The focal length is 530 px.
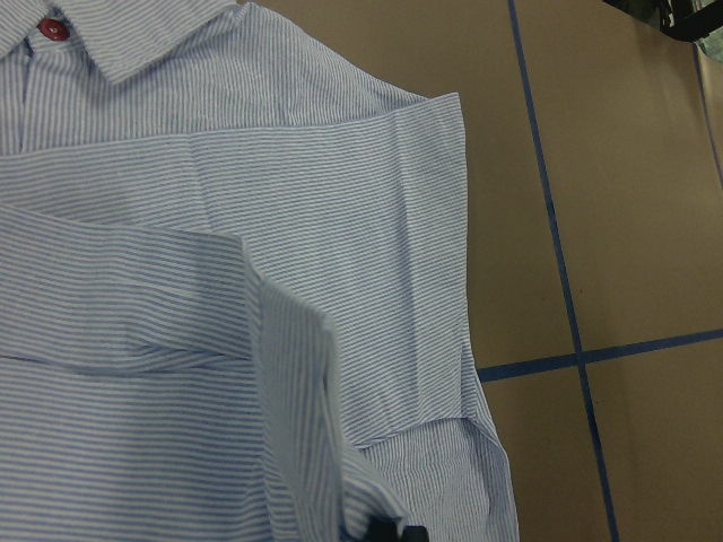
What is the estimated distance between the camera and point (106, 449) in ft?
0.739

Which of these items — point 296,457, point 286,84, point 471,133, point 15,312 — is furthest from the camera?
point 471,133

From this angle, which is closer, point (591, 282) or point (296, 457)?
point (296, 457)

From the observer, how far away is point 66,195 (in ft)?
0.788

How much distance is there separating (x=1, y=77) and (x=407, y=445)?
283 millimetres

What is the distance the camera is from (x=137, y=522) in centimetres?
22.5

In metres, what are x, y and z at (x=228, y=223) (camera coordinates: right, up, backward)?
(-0.071, 0.027, -0.282)

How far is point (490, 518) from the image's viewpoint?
340mm

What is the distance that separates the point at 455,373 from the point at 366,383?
70 millimetres

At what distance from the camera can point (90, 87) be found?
0.260 meters

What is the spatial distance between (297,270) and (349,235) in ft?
0.151

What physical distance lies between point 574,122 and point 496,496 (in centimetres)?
36.5

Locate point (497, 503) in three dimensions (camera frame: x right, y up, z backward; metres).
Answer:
(0.088, -0.149, -0.341)

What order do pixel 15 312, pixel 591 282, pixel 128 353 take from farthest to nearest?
1. pixel 591 282
2. pixel 128 353
3. pixel 15 312

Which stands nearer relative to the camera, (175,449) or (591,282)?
(175,449)

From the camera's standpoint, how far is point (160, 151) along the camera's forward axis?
269mm

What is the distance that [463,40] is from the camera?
44.6 cm

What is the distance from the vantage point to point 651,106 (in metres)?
0.630

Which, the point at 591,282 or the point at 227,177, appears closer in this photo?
the point at 227,177

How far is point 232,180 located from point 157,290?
2.98 inches

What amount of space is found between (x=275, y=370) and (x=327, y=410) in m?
0.029

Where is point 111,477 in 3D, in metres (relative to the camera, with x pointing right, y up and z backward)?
(-0.107, -0.087, -0.224)

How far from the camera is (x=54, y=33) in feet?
0.831
